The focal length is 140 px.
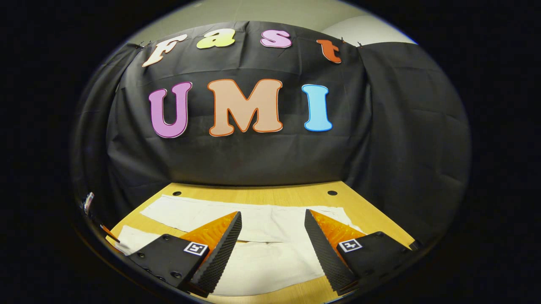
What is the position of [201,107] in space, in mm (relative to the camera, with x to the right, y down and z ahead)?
(-323, -257, 539)

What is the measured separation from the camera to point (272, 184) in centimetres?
74.1

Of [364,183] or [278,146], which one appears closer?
[278,146]

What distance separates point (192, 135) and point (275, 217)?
1.818 ft

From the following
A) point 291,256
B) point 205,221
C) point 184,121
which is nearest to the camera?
point 291,256

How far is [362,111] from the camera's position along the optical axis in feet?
2.300

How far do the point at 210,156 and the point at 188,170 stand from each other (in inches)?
6.63

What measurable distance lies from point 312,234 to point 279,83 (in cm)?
69.9

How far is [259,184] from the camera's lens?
73.2 centimetres

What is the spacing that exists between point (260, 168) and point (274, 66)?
2.052ft

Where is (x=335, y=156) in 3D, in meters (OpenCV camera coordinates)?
(0.378, 0.004, 0.724)

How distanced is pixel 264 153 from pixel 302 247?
50.2cm

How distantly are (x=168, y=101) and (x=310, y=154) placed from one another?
801 millimetres

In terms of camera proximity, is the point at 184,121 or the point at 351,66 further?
the point at 351,66

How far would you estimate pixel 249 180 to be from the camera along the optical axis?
71.0 centimetres

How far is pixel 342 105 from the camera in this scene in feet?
2.207

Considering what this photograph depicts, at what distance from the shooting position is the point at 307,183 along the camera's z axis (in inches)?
30.07

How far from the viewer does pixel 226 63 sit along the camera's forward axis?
0.511 meters

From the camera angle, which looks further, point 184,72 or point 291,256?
point 184,72

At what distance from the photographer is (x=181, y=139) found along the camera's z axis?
0.563m

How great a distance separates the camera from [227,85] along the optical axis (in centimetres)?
53.5

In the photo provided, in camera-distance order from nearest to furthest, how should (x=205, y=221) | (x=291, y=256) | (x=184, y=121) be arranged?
(x=291, y=256) < (x=205, y=221) < (x=184, y=121)

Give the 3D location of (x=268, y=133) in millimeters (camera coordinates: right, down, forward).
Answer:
(-12, -122, 649)
